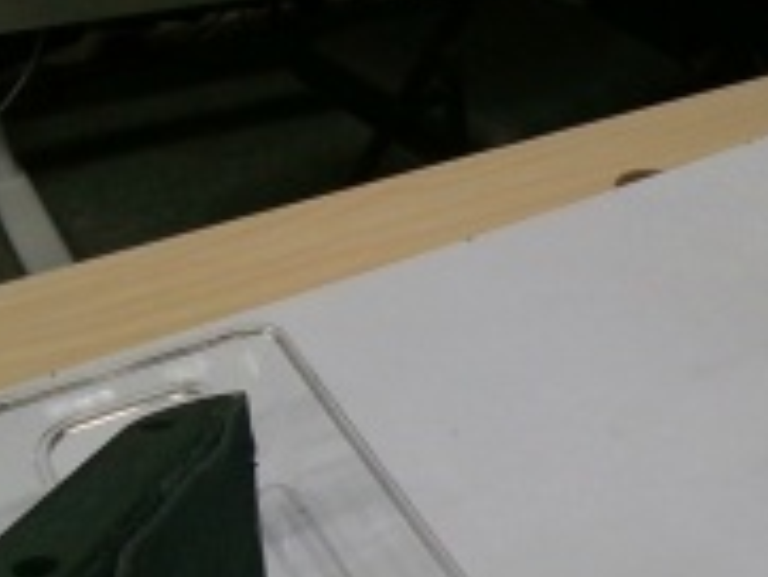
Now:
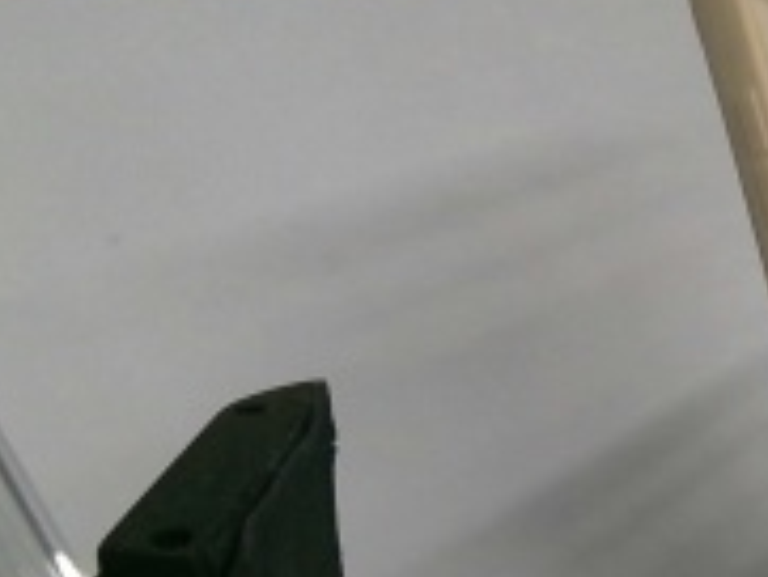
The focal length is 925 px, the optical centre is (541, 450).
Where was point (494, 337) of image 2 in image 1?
[752, 472]
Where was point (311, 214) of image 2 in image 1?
[595, 395]
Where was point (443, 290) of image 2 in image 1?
[705, 441]
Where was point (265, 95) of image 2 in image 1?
[549, 314]
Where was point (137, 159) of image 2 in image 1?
[467, 373]
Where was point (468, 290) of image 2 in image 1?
[726, 438]
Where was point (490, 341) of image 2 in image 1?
[749, 476]
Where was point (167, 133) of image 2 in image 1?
[484, 352]
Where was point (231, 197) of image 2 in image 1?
[535, 391]
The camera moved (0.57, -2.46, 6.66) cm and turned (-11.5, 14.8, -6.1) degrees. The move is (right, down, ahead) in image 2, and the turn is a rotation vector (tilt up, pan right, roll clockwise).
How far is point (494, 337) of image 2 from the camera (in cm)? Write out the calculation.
Same point in image 1: (752, 472)
Lens distortion: small
Corrected for the turn = (752, 472) rotated by (11.5, -14.8, 6.1) degrees = (517, 295)
Parallax in y = 295 - 337 = -42 px
Pixels from centre = 295 - 450 = -155 px
Depth = (focal length * move down - pixels from centre * move ahead) / parallax = (925 * (-2.46) - (-155) * 6.66) / (-42) = (-2275.5 - (-1032.3)) / (-42) = -1243.2 / (-42) = 29.6 cm
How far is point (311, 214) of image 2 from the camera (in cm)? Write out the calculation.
Same point in image 1: (595, 395)
Lens distortion: small
Corrected for the turn = (595, 395) rotated by (11.5, -14.8, 6.1) degrees = (367, 194)
Parallax in x = 367 - 311 = 56 px
Pixels from centre = 367 - 541 = -174 px
Depth = (focal length * move right - pixels from centre * move ahead) / parallax = (925 * 0.57 - (-174) * 6.66) / 56 = (527.25 - (-1158.84)) / 56 = 1686.09 / 56 = 30.1 cm
